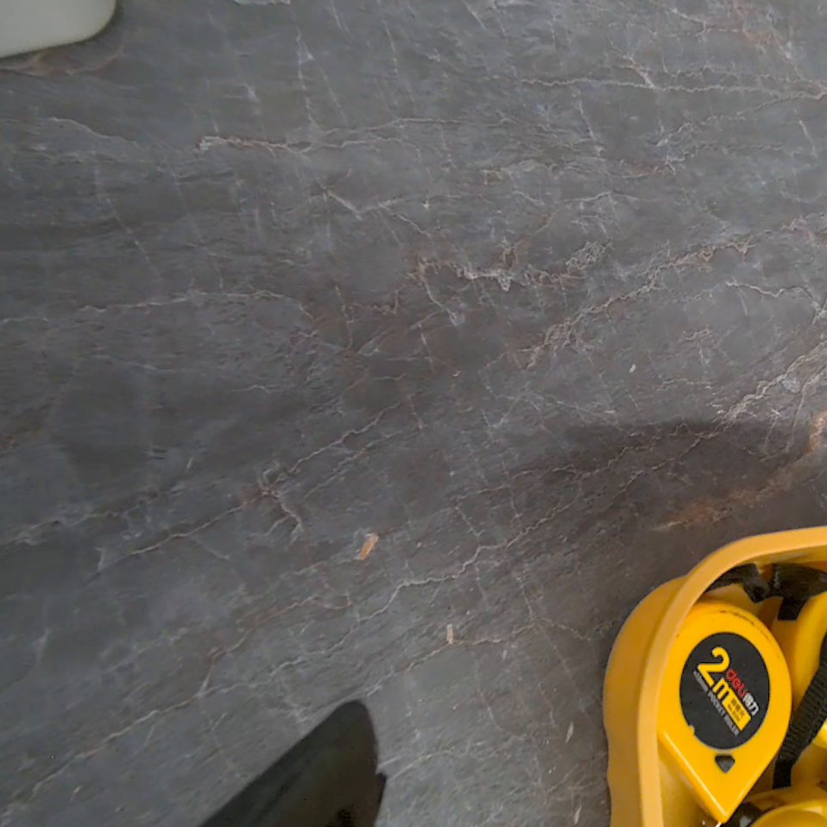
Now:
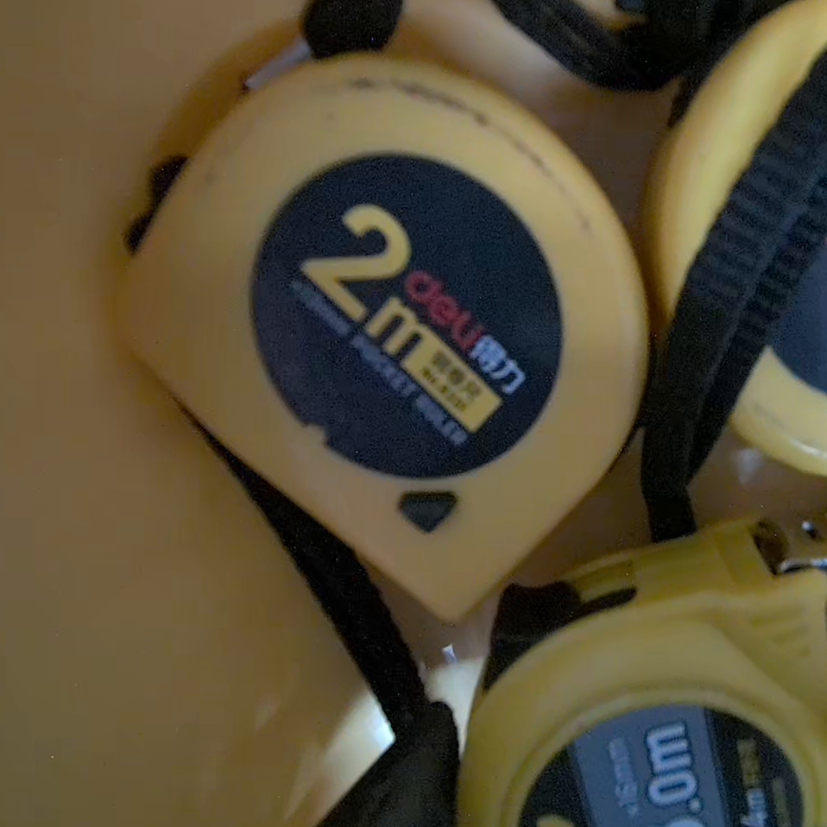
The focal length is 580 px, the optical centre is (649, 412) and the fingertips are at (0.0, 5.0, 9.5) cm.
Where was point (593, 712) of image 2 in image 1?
out of view
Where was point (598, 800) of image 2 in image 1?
out of view
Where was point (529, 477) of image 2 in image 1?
[755, 746]
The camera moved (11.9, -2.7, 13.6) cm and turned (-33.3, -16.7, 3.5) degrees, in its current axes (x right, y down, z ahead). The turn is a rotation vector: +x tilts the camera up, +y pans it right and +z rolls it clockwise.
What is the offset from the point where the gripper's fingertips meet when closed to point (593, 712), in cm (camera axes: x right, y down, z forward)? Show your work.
Match in image 1: out of view, so can't triangulate
Depth: about 7.5 cm
Right of the camera: about -0.7 cm
Down from the camera: about 3.7 cm
From the fingertips = (right, down, depth) - fingertips = (-0.7, 3.7, 7.5) - (0.0, 5.0, 9.5) = (-0.7, -1.3, -2.0) cm
Would the fingertips close on that exact spot? no
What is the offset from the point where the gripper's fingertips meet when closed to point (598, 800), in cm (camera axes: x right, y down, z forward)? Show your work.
Match in image 1: out of view, so can't triangulate
Depth: about 7.8 cm
Right of the camera: about -0.7 cm
Down from the camera: about 4.9 cm
From the fingertips = (right, down, depth) - fingertips = (-0.7, 4.9, 7.8) - (0.0, 5.0, 9.5) = (-0.7, -0.1, -1.7) cm
Would the fingertips close on that exact spot? yes
